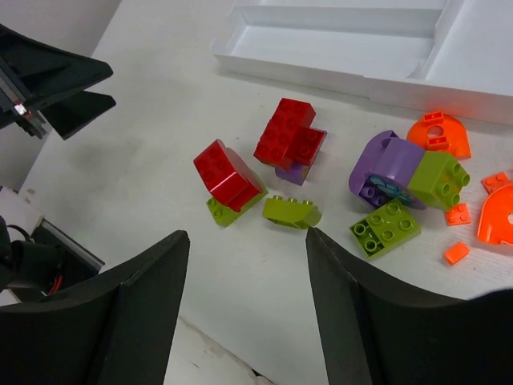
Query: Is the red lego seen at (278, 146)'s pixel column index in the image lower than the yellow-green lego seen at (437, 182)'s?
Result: Yes.
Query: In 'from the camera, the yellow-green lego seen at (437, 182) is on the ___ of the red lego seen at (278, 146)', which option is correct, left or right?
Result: Right.
